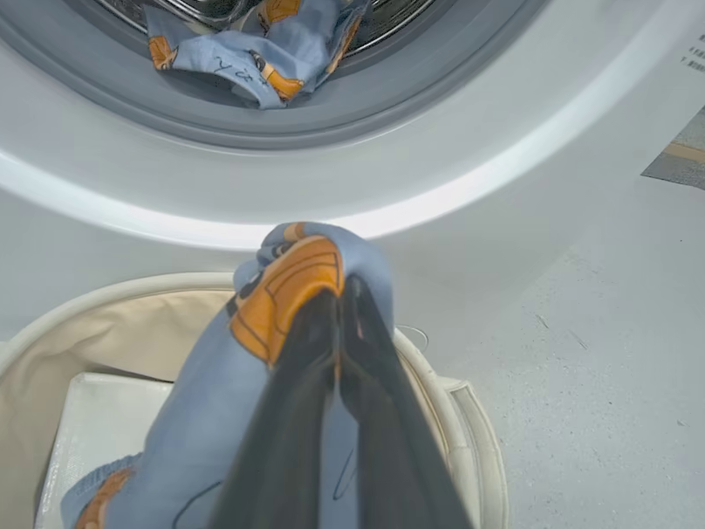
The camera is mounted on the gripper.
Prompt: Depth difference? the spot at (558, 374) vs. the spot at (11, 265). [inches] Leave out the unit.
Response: 13.1

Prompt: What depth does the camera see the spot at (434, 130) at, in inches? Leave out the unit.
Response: 11.0

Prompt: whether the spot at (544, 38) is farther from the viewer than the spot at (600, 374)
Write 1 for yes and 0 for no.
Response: 0

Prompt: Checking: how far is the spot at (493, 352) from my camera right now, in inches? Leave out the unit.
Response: 25.0

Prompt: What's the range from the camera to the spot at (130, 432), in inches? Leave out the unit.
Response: 13.6

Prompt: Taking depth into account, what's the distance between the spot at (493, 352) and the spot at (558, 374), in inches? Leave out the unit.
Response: 4.2

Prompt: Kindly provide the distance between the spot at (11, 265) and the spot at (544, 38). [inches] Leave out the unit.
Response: 15.3

